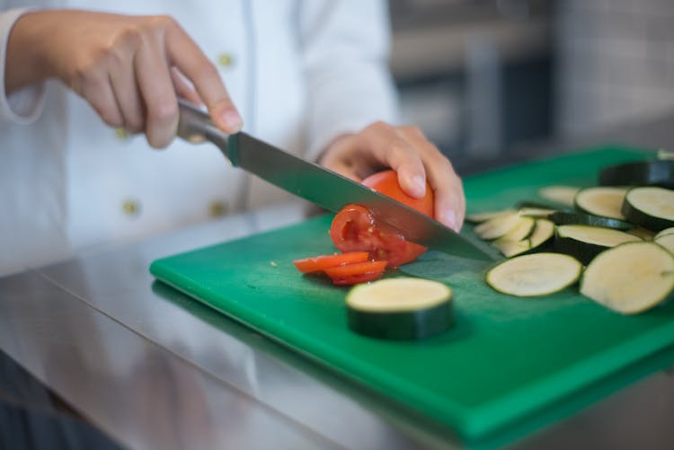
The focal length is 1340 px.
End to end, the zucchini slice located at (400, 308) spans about 6.1 cm.
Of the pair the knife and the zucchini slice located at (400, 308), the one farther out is the knife.
